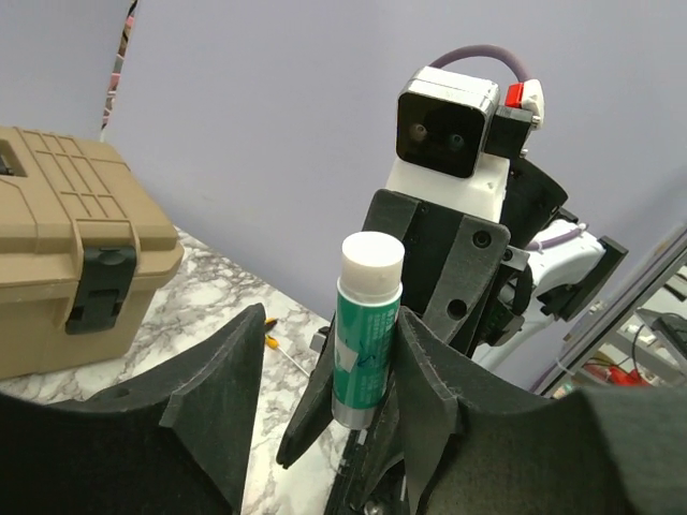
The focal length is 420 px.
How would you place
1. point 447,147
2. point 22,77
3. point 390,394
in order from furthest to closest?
point 22,77 > point 447,147 > point 390,394

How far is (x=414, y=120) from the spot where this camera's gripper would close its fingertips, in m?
0.10

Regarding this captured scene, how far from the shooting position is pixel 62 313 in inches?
16.59

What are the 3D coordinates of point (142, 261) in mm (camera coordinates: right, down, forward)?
(-222, -2, 452)

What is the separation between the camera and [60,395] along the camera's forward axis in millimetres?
483

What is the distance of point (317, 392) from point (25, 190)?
405mm

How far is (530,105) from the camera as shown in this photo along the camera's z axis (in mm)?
189

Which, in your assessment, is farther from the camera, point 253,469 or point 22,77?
point 22,77

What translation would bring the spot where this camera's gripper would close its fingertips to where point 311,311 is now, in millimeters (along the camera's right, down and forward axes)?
(-67, 83, 731)

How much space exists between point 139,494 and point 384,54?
75.3cm

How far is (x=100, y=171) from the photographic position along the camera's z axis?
1.628ft

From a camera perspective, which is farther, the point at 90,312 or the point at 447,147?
the point at 90,312

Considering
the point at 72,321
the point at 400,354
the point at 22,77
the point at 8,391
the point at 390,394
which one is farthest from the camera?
the point at 22,77

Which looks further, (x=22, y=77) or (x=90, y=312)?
(x=22, y=77)

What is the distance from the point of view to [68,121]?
806 mm

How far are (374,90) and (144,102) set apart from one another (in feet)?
1.57

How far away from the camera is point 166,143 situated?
2.862 ft

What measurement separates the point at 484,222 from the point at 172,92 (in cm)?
83.0

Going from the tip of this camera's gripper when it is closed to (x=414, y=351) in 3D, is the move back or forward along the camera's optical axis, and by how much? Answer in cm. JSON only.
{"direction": "back", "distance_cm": 4.8}

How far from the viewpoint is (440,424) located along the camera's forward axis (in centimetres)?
6.9

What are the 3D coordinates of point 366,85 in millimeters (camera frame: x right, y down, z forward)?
(34, -308, 728)

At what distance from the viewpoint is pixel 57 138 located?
50.5cm

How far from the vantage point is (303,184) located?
823 mm

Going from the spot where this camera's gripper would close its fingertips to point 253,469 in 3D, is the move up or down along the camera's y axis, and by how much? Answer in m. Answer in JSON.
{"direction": "down", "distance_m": 0.242}

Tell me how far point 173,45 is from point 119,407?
90.4 cm

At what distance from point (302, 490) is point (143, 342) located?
0.30 meters

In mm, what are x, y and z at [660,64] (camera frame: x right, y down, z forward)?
(462, -292, 614)
